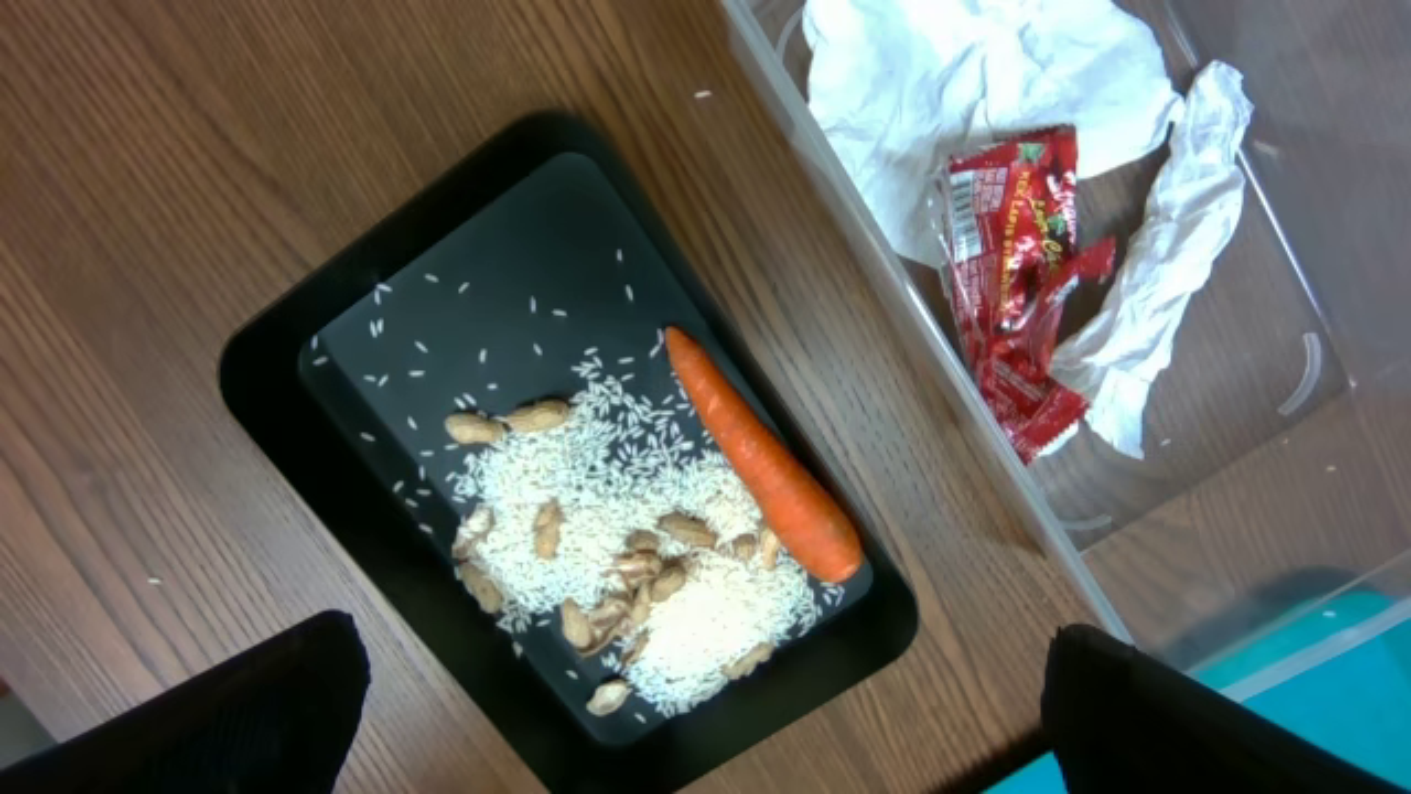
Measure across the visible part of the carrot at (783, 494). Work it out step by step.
Physical size ≈ 12.3 cm
Endpoints: (670, 361), (852, 574)
Apparent size = √((852 - 670)² + (574 - 361)²) = 280 px
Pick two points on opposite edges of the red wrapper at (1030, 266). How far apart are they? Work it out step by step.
Physical size ≈ 11.6 cm
Endpoints: (1004, 144), (1066, 426)
Apparent size = √((1066 - 1004)² + (426 - 144)²) = 289 px
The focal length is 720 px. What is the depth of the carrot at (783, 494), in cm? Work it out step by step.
Distance from the camera = focal length × physical size / apparent size = 720 × 12.3 / 280 = 31.6 cm
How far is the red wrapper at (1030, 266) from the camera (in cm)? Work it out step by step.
Distance from the camera = focal length × physical size / apparent size = 720 × 11.6 / 289 = 28.9 cm
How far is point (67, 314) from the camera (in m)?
0.317
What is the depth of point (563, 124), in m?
0.297
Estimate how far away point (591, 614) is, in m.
0.346
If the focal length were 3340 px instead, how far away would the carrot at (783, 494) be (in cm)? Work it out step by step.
Distance from the camera = focal length × physical size / apparent size = 3340 × 12.3 / 280 = 146.7 cm
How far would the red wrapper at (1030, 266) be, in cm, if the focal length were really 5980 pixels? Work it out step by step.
Distance from the camera = focal length × physical size / apparent size = 5980 × 11.6 / 289 = 240.0 cm
